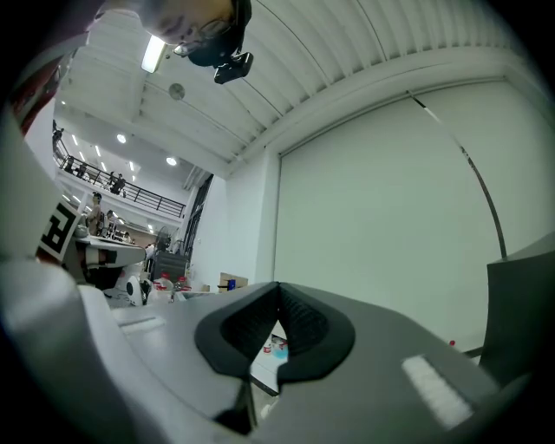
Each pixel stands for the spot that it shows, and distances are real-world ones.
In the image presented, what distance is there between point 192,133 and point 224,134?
0.509 metres

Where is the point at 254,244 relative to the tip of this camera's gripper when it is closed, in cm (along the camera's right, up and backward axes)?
(-21.4, -18.5, -103.9)

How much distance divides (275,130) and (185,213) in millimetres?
5593

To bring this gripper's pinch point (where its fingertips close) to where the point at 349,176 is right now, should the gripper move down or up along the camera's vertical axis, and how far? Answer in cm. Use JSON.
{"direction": "up", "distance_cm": 37.9}

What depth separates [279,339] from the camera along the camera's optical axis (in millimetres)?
898

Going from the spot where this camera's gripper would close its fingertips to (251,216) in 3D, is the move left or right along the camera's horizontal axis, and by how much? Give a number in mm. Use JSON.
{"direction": "left", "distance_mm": 284}

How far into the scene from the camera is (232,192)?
189.5 cm

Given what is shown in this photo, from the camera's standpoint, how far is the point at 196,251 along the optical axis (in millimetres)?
2325

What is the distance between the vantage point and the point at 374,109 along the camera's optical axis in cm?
92.2

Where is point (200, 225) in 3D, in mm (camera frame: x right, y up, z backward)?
(-1713, -187, -2616)

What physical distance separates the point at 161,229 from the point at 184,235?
2.832 metres

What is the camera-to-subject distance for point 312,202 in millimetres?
1118

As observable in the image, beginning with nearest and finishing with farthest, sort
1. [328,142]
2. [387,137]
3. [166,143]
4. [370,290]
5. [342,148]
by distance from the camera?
[370,290], [387,137], [342,148], [328,142], [166,143]

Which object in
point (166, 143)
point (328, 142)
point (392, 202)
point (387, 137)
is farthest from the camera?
point (166, 143)

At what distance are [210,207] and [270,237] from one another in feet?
6.178

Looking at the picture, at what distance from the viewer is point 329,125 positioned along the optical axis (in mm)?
1238

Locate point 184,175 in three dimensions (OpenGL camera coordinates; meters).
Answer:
(-4.748, 2.084, -5.576)

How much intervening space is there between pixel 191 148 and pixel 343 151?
217.8 cm

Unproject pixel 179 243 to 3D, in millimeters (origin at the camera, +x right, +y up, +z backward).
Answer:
(-3722, -964, -4148)

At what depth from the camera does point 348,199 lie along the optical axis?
91.0cm

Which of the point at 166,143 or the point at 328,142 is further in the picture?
the point at 166,143

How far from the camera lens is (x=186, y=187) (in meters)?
5.743

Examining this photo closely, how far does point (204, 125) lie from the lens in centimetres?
150.7

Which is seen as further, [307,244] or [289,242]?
[289,242]

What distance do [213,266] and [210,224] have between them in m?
0.874

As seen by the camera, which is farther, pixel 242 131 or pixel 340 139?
pixel 242 131

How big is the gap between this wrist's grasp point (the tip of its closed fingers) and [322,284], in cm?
89.1
